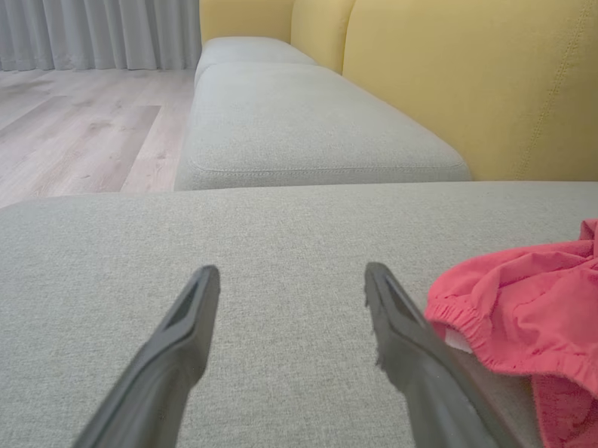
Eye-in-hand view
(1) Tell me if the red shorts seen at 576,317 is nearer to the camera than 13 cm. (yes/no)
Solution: no
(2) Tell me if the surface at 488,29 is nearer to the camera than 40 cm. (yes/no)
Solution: no
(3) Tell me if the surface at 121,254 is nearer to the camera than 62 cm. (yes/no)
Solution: yes
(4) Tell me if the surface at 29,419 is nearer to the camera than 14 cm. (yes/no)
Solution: no
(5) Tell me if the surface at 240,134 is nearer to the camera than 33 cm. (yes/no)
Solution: no
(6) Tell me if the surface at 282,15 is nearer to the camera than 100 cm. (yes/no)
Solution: no
